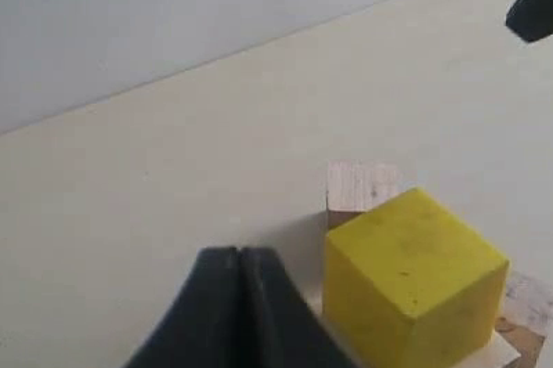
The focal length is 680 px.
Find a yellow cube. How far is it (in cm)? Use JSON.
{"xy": [414, 282], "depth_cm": 30.0}
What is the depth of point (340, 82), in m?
0.669
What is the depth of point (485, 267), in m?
0.305
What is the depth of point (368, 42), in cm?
72.2
